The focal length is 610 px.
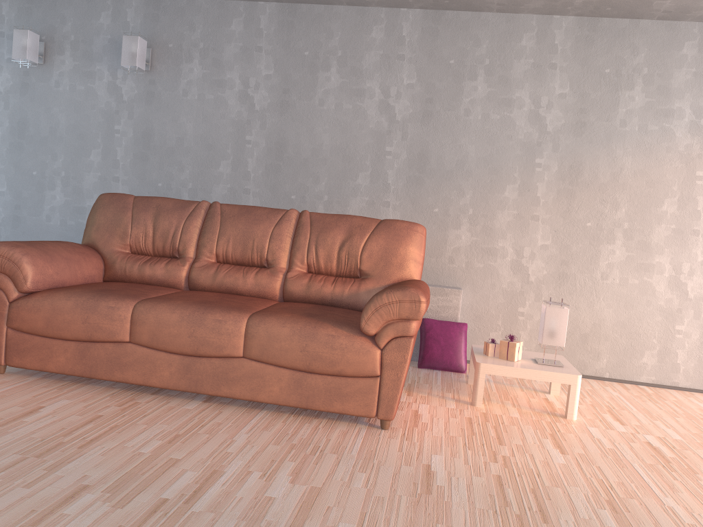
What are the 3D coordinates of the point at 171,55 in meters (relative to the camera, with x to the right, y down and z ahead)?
(-1.35, -1.57, 4.59)

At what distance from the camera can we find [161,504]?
1.86m

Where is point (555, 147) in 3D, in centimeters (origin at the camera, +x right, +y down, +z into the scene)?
(141, -81, 422)

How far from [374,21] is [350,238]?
1849 millimetres

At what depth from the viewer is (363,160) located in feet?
14.5

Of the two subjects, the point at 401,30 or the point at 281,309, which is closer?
the point at 281,309

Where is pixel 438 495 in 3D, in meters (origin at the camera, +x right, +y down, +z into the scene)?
(0.30, 0.80, 2.11)

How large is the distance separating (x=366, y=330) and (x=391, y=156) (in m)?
2.02

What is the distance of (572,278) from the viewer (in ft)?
13.9

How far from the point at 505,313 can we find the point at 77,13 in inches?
155

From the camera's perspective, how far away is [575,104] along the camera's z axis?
165 inches

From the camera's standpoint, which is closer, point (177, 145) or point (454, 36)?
point (454, 36)

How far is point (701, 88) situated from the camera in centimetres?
406

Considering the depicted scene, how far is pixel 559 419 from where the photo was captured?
3.18 meters

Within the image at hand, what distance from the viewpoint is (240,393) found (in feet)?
9.20

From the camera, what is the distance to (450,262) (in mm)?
4361

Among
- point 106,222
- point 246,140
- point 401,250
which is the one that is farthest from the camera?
point 246,140

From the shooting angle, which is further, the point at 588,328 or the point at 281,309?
the point at 588,328

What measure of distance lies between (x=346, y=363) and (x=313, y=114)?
7.68 ft

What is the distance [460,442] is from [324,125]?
8.57 feet

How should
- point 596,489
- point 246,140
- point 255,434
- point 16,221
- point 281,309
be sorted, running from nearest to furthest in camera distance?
point 596,489
point 255,434
point 281,309
point 246,140
point 16,221

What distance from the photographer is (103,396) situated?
2.83 m

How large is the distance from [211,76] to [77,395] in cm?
267
